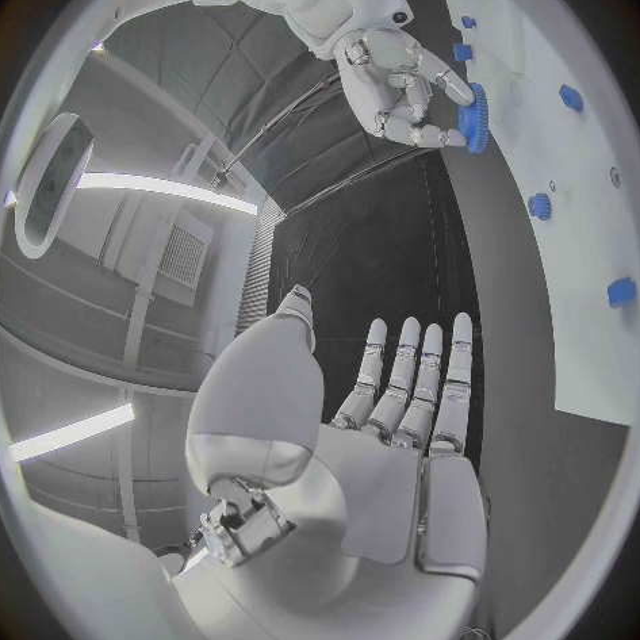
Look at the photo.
Which is closer: pixel (171, 387), pixel (173, 324)? Tell me briefly. The closer one is pixel (171, 387).
Which has the lower depth value, pixel (217, 248) or pixel (250, 168)? Tell me briefly. Pixel (250, 168), it seems.
How far away from the viewer does pixel (326, 192) sit? Tell me briefly. 1.26 m.
Pixel (405, 206) vs pixel (433, 301), which is nearer the lens? Tell me briefly. Pixel (433, 301) is closer.
Find the real distance, not the image one, between pixel (250, 168) and pixel (173, 324). Tell me briefly. Straight line: 1.91 m.
